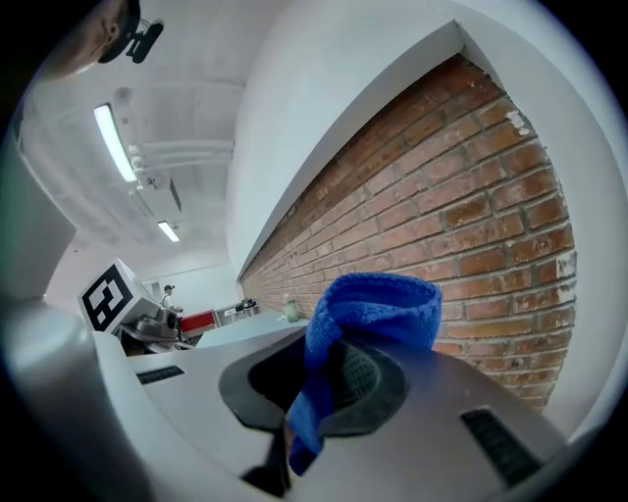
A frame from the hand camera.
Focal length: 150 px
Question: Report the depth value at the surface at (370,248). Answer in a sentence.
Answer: The camera's distance to the surface at (370,248) comes out to 49.1 cm.

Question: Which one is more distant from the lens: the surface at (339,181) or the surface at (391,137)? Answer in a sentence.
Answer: Between the surface at (391,137) and the surface at (339,181), the one that lies farther from the camera is the surface at (339,181).

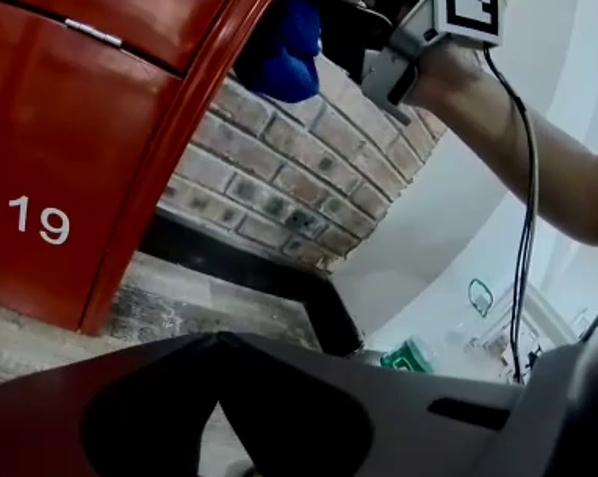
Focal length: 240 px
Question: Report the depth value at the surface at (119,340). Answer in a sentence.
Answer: The camera's distance to the surface at (119,340) comes out to 24.4 cm.

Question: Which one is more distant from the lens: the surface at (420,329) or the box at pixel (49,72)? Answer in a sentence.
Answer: Between the box at pixel (49,72) and the surface at (420,329), the one that lies farther from the camera is the surface at (420,329).

